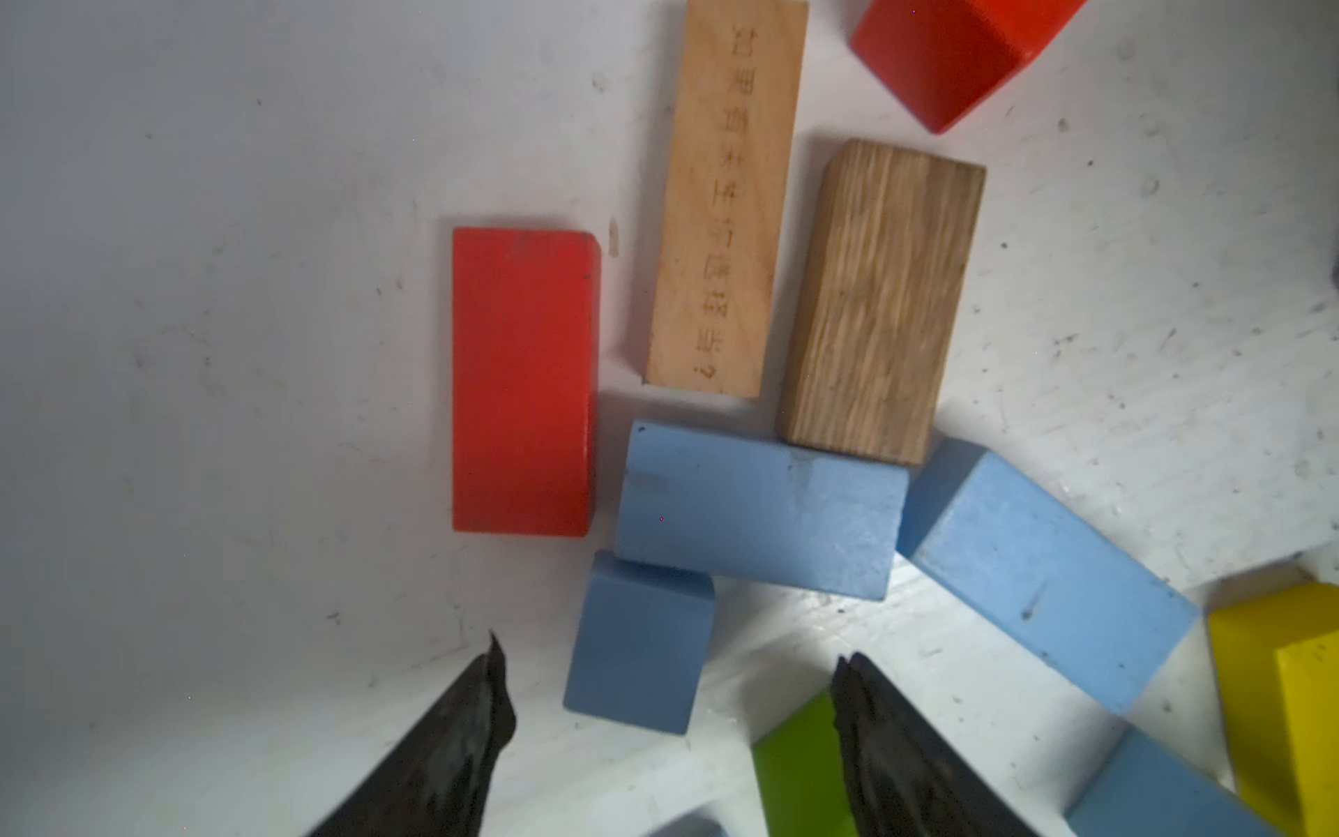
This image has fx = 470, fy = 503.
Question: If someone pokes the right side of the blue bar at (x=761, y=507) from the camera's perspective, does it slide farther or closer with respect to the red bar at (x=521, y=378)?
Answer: closer

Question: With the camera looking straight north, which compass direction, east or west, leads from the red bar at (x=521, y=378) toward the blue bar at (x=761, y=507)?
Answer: east

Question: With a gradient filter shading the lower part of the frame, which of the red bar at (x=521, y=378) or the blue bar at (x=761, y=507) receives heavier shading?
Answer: the blue bar

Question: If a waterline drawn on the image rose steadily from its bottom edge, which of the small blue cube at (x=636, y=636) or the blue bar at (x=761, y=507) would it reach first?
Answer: the small blue cube

